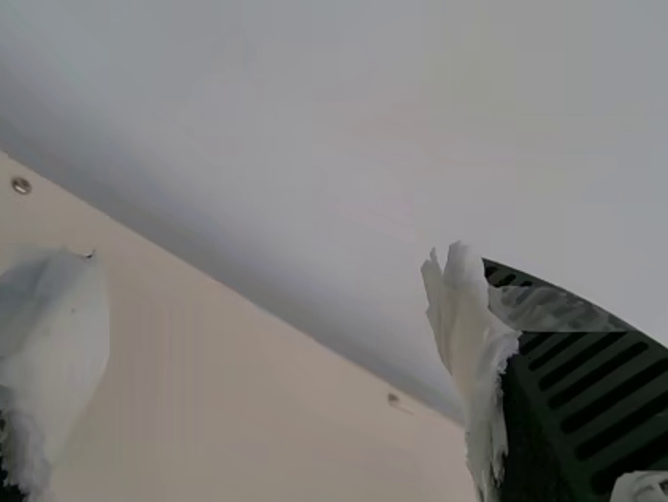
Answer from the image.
What distance is there between the surface at <454, 24> and the surface at <595, 204>? Answer in a sentence.
Answer: The 3D distance between the surface at <454, 24> and the surface at <595, 204> comes to 23.3 centimetres.
What distance is there between the surface at <195, 251> and the surface at <208, 205>? Answer in a sentence.
Answer: The 3D distance between the surface at <195, 251> and the surface at <208, 205> comes to 5.8 centimetres.
What distance is there between the surface at <602, 159> and the surface at <135, 167>? Answer in a sentence.
Answer: The 3D distance between the surface at <602, 159> and the surface at <135, 167> comes to 39.1 centimetres.
Give the depth of the surface at <454, 24> relative to the camera. Answer in a sentence.
Answer: Looking through the camera, the surface at <454, 24> is about 43.9 centimetres away.
